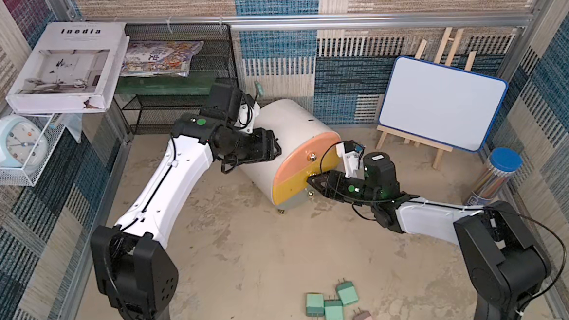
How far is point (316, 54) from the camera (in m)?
1.067
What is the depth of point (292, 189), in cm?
91.6
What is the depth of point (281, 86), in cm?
115.3
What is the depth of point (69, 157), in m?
0.963
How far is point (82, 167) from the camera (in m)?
1.016
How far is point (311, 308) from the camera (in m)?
0.843
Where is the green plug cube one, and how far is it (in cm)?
(348, 294), 86.5 cm
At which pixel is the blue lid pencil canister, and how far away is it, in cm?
(504, 162), 87.6 cm
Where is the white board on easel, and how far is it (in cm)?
(456, 108), 98.9 cm
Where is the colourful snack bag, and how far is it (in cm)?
(143, 57), 86.0 cm
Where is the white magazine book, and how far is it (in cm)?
(72, 67), 76.2 cm
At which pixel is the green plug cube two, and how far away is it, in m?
(315, 306), 0.843 m
